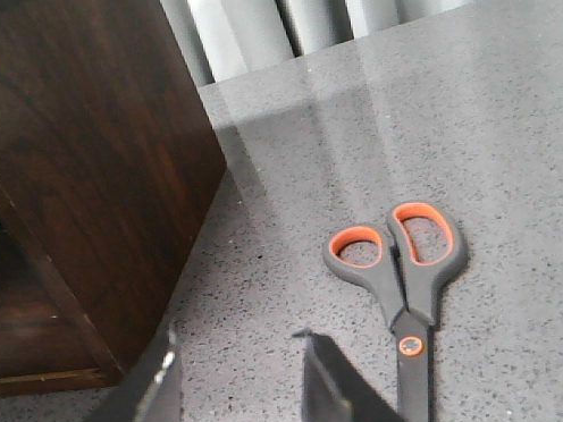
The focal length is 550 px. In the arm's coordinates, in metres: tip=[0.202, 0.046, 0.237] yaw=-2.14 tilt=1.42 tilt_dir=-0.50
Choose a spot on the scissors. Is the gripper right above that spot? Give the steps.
Scissors: at (404, 281)
Spot straight below the gripper: below the picture
Offset right in the picture: about 0.045 m
Offset up in the picture: about 0.155 m
Picture right, in the arm's axes = (cos(yaw), sin(yaw)) = (cos(-2.14), sin(-2.14)) = (-0.539, -0.842)
Picture up, in the arm's axes = (-sin(yaw), cos(yaw)) = (0.842, -0.539)
Move = offset right * picture right + offset up * picture up = 0.045 * (-0.539, -0.842) + 0.155 * (0.842, -0.539) = (0.106, -0.121) m
Target = tip + move = (0.202, 0.046) + (0.106, -0.121) = (0.308, -0.075) m
Length of the move = sqrt(0.106^2 + (-0.121)^2) = 0.161 m
Lined up (within 0.02 m)? 0.161 >= 0.02, so no
